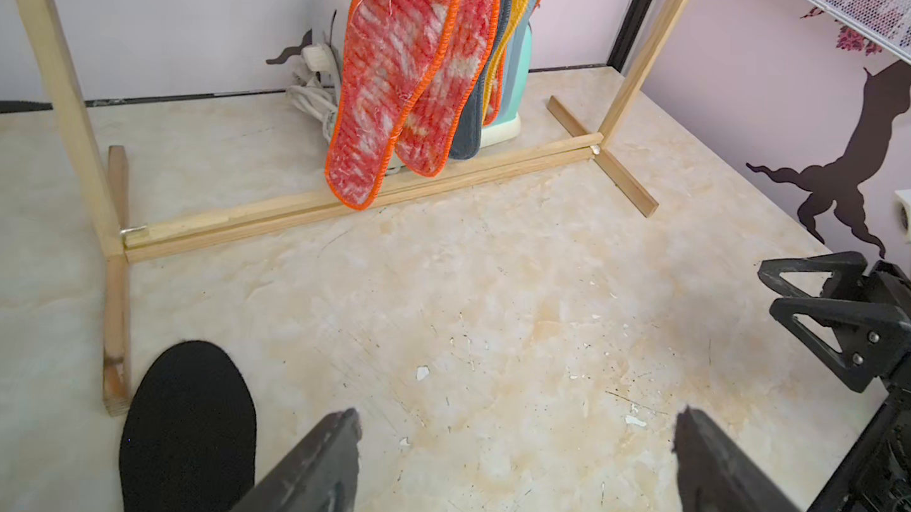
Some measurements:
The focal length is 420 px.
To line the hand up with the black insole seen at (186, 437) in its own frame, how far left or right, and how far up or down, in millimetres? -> The in-plane displacement from the gripper axis to the black insole seen at (186, 437) amounts to 229 mm left and 191 mm down.
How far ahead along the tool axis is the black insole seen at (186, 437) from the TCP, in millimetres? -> Roughly 133 mm ahead of the tips.
